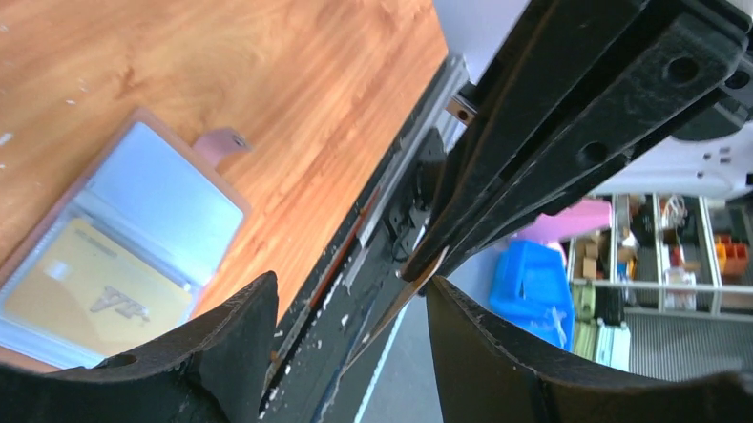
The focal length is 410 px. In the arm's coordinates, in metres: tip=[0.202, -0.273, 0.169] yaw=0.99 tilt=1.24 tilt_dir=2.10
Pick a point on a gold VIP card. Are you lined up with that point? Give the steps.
Gold VIP card: pixel (94, 296)
Where the gripper would land if lowered straight down: (143, 279)
Gap right in the image ~ -0.026 m
Gap up in the image ~ -0.009 m
Image right, in the arm's axes = (cos(yaw), sin(yaw)) = (cos(0.99), sin(0.99)) = (0.549, 0.836)
Image up, in the arm's axes = (-sin(yaw), cos(yaw)) = (-0.836, 0.549)
Move = gap right * image right + gap up * image up = -0.026 * (0.549, 0.836) + (-0.009) * (-0.836, 0.549) = (-0.007, -0.027) m
New position = tip + move = (0.202, -0.273) + (-0.007, -0.027) = (0.195, -0.300) m
Length of the move = sqrt((-0.007)**2 + (-0.027)**2) = 0.028 m
Lined up (within 0.02 m)? 0.028 >= 0.02, so no
